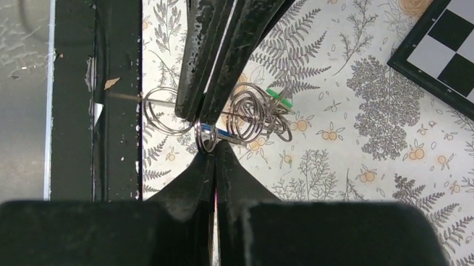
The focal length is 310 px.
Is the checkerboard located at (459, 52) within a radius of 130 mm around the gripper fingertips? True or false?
False.

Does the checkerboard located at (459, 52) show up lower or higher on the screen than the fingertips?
Higher.

